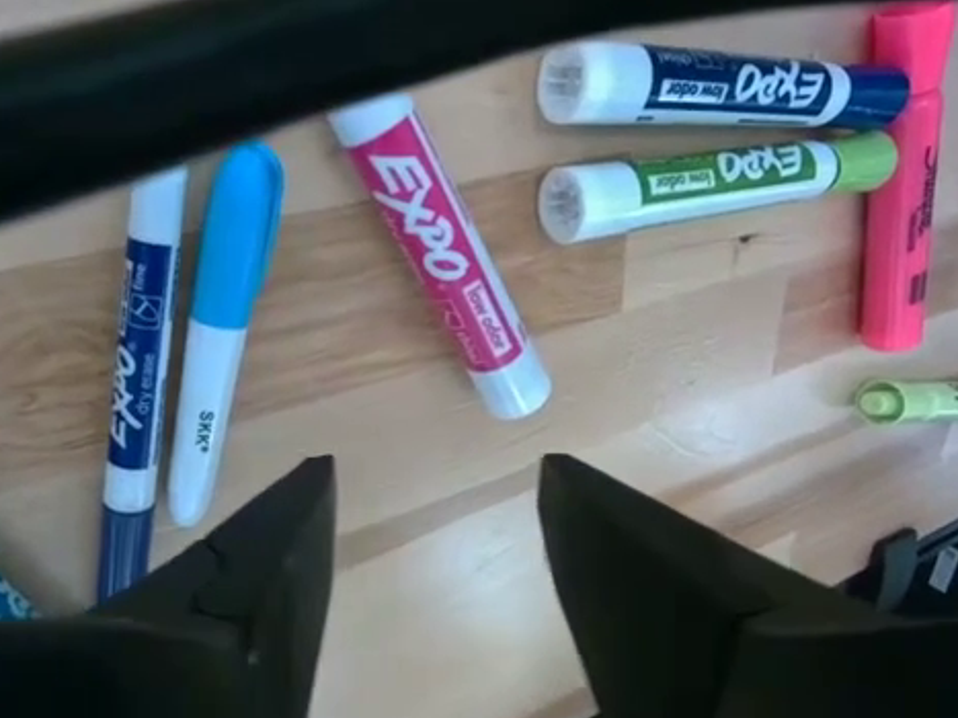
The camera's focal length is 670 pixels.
<question>How far is it from the fingertips to the yellow-capped marker at (897, 401) in inches?</question>
<answer>About 9.5 inches</answer>
<question>Could you tell me the side and height adjustment to line the gripper up with the blue-capped marker at (241, 230) in inches?</question>
<answer>Left by 1.5 inches / up by 1.5 inches</answer>
<question>how much further forward from fingertips to the blue-capped marker at (241, 230)
I need it in inches.</question>
<answer>About 1.4 inches</answer>
